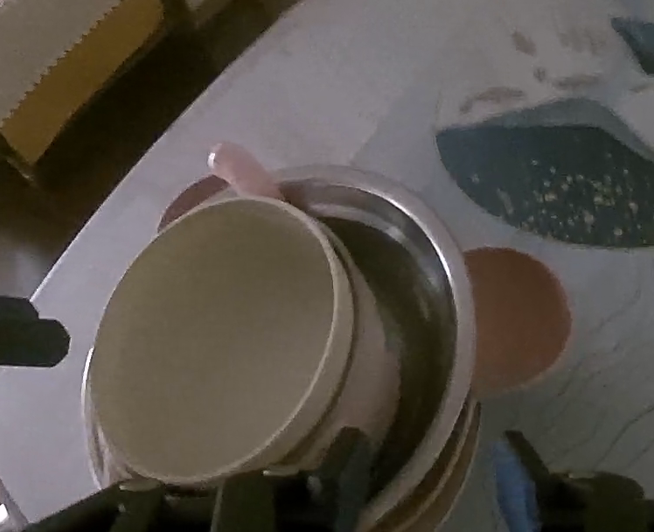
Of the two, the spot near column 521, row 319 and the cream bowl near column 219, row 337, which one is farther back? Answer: spot near column 521, row 319
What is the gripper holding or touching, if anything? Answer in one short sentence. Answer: Its dark parts overlap the near edge of the stacked dishes, but it's not clear whether they are touching or holding anything.
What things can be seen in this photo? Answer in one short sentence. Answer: There is a stack of dishes with a cream bowl-like piece, a pink handle-like part and a shiny metal bowl, on a pale surface with colored patches, plus dark gripper parts and a yellow-brown object in the corner.
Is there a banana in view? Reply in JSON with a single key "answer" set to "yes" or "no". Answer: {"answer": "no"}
